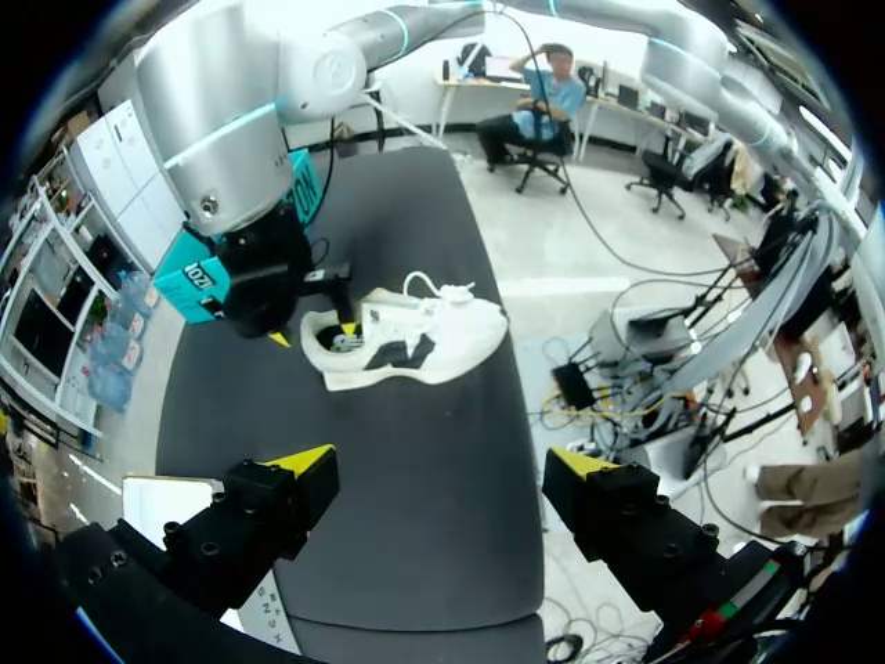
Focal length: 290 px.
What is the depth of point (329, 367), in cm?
36.3
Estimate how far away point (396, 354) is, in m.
0.366
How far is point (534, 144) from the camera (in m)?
1.724
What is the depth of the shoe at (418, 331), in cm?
40.0
